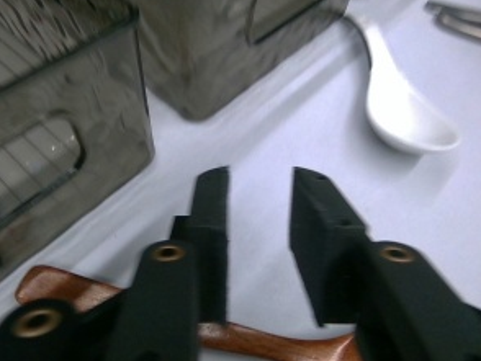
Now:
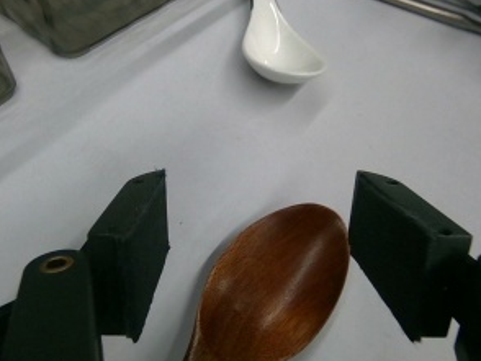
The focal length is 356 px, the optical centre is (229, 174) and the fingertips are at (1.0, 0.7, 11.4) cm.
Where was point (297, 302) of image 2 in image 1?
out of view
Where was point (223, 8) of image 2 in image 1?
[337, 64]
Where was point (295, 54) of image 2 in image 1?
[425, 125]
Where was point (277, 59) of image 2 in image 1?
[405, 129]
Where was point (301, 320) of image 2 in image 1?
out of view
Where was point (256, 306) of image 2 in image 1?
out of view
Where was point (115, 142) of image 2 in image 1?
[248, 213]
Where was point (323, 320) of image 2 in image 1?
out of view
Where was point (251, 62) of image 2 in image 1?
[377, 130]
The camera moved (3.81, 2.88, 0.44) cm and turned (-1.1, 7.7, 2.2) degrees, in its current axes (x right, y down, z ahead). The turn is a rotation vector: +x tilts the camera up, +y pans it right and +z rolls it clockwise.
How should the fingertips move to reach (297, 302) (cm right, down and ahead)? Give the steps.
Same point in image 1: out of view, so can't triangulate
Depth ≈ 12.2 cm
Right of the camera = (x - centre x) · depth / focal length = (297 - 229) · 12.2 / 356 = 2.3 cm
Down from the camera = (y - centre y) · depth / focal length = (302 - 174) · 12.2 / 356 = 4.4 cm
Offset = (right, down, depth) - fingertips = (2.3, 4.4, 12.2) - (1.0, 0.7, 11.4) = (1.3, 3.7, 0.8) cm
Is that point where the fingertips would close? no
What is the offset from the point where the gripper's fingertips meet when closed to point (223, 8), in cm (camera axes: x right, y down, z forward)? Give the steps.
Same point in image 1: (337, 64)
Lens distortion: small
Corrected for the turn = (337, 64) rotated by (1.1, -7.7, -2.2) degrees = (283, 57)
Parallax in x = 283 - 223 = 60 px
Pixels from centre = 283 - 229 = 54 px
Depth = (focal length · move right - pixels from centre · move ahead) / parallax = (356 · 3.81 - 54 · 0.44) / 60 = (1356.36 - 23.76) / 60 = 1332.6 / 60 = 22.2 cm
Right of the camera = (x - centre x) · depth / focal length = (223 - 229) · 22.2 / 356 = -0.4 cm
Down from the camera = (y - centre y) · depth / focal length = (8 - 174) · 22.2 / 356 = -10.4 cm
Offset = (right, down, depth) - fingertips = (-0.4, -10.4, 22.2) - (1.0, 0.7, 11.4) = (-1.4, -11.1, 10.8) cm
Is that point where the fingertips would close? no
